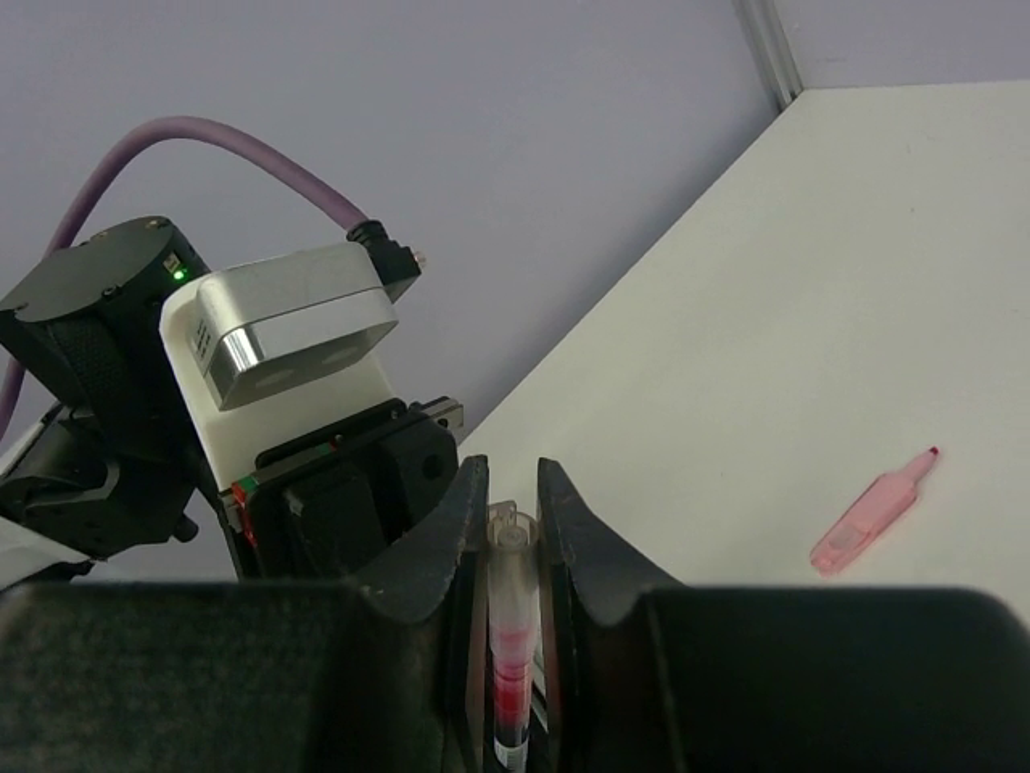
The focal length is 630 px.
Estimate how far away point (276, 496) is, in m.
0.165
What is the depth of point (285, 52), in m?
0.555
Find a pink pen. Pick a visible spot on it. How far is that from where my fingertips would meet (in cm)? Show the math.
Where the fingertips would meet: pixel (513, 475), depth ≈ 14.9 cm
Pink pen: pixel (892, 491), depth ≈ 42.6 cm
Forward = object depth − fingertip depth = 42.6 − 14.9 = 27.7 cm
Right of the fingertips ≈ 25.5 cm
Down from the fingertips ≈ 4.8 cm
Distance = √(forward² + right² + down²) = √(27.7² + 25.5² + 4.8²) = 38.0 cm
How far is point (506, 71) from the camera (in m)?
0.657
